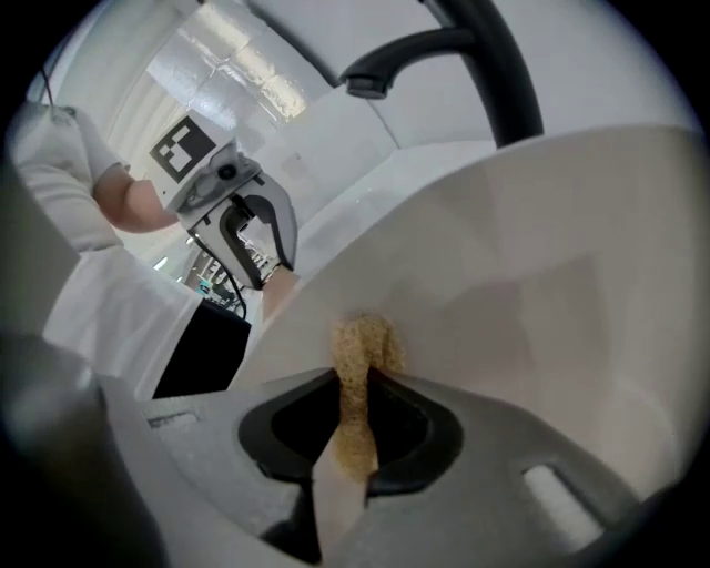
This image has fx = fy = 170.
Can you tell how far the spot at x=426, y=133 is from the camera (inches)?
About 10.0 inches from the camera.
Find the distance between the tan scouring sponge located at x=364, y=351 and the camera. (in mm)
Looks like 103 millimeters.
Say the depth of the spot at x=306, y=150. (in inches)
Somewhere near 14.3 inches.
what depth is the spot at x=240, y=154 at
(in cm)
11.8 centimeters from the camera.
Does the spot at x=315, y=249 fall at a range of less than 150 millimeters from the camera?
No
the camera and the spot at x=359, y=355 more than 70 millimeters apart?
Yes
